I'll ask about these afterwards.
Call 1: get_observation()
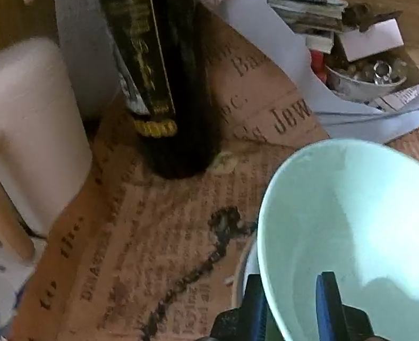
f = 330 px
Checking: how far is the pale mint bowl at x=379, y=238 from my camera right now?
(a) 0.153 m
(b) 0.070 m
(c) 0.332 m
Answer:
(a)
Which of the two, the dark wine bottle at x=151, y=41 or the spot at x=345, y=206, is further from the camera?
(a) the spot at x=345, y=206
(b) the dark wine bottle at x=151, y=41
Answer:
(b)
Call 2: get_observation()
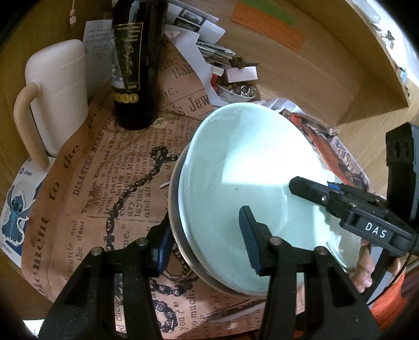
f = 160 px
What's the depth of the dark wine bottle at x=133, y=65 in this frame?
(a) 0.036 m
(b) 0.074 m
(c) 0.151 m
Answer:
(c)
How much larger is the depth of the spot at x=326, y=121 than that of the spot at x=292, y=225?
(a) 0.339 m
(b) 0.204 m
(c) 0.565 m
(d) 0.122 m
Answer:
(a)
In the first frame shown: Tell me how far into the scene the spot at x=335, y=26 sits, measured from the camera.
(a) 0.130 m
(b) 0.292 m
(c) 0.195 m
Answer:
(b)
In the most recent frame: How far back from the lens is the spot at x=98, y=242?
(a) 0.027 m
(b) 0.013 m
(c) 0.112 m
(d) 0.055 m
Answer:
(c)
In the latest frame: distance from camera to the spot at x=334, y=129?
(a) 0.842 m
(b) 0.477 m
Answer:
(b)
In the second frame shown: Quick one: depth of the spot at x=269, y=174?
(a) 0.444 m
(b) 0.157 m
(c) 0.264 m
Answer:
(b)
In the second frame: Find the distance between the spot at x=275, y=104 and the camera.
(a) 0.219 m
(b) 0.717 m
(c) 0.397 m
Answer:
(c)
